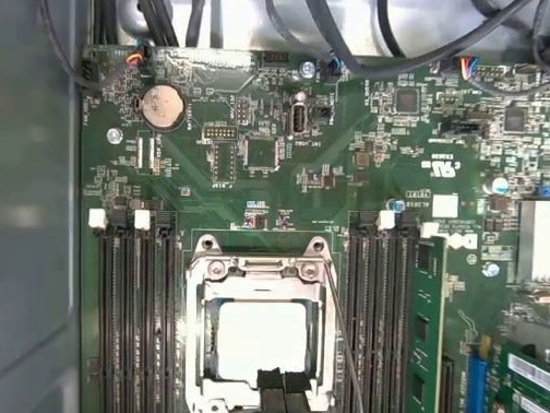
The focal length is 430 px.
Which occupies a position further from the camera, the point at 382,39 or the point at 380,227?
the point at 382,39

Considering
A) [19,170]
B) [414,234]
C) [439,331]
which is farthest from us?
[414,234]

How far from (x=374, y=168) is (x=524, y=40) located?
115 millimetres

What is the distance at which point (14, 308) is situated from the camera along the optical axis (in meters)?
0.152

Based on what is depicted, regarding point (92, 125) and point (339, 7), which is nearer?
point (92, 125)

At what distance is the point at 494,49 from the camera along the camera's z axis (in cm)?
24.4

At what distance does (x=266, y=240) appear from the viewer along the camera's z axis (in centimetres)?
22.1

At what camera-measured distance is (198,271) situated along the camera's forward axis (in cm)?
21.5

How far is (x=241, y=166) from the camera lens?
219 mm

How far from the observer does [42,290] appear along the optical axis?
0.175m

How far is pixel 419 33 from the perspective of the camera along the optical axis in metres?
0.240

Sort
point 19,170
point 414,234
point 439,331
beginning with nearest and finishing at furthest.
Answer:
point 19,170 < point 439,331 < point 414,234

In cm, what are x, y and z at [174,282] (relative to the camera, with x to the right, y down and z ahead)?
(-5.1, 3.8, 21.5)

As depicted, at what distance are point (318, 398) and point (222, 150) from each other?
0.137m

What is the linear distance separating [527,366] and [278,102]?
6.63 inches

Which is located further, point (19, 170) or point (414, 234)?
point (414, 234)

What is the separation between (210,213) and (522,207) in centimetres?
16.4

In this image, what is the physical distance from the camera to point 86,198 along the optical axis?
0.694 ft

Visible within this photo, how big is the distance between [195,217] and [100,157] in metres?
0.056

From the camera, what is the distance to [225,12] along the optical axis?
0.232 metres

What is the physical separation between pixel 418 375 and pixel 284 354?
0.067m

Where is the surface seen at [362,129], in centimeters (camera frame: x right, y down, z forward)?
(4.5, -3.9, 22.5)

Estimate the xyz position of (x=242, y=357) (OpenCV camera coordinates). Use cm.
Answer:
(-1.6, 7.6, 21.3)
